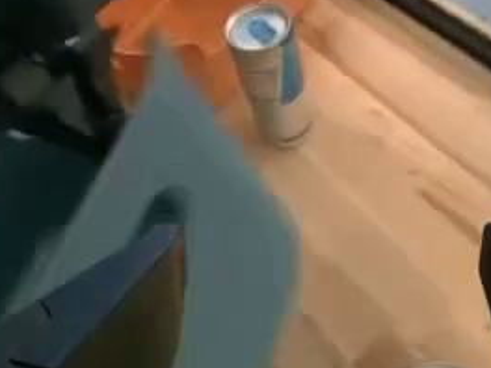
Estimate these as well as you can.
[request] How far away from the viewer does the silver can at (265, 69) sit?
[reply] The camera is 47.2 cm from the silver can at (265, 69).
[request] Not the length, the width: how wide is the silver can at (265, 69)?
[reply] Looks like 5.0 cm.
